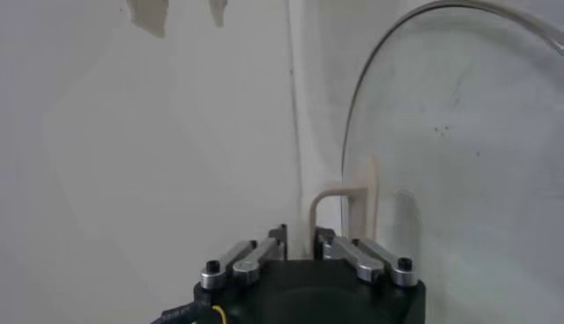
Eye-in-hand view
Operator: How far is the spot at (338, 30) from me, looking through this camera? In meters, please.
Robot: around 0.322 m
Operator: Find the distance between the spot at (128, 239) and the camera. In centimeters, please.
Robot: around 64.1 cm
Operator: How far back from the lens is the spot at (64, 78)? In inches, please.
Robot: around 21.6 in
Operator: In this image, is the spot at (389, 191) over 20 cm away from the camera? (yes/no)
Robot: yes
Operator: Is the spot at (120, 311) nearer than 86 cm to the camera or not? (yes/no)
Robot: yes
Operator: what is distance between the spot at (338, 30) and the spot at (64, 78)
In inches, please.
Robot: around 21.0 in
